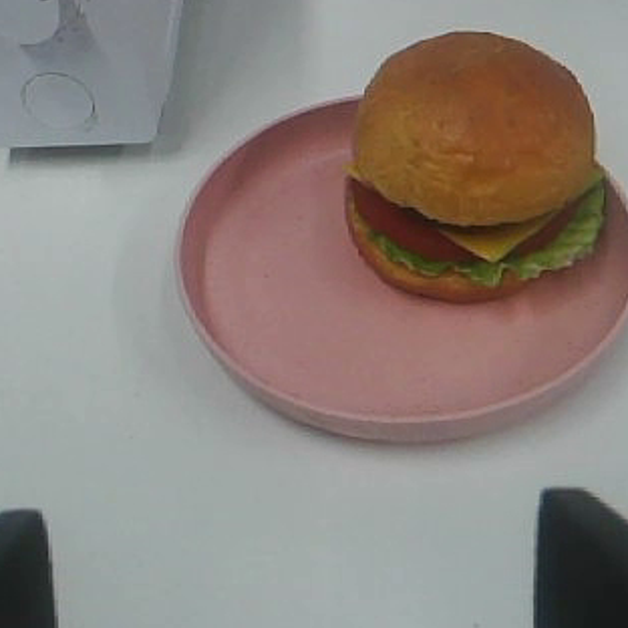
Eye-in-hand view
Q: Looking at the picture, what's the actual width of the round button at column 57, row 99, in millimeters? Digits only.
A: 35
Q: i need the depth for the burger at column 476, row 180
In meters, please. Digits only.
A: 0.410
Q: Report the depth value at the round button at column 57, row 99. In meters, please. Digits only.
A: 0.506
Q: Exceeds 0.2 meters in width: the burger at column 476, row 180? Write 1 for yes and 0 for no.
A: 0
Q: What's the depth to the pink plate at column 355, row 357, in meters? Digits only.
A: 0.447
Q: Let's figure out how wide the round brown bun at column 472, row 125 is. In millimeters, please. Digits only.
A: 100
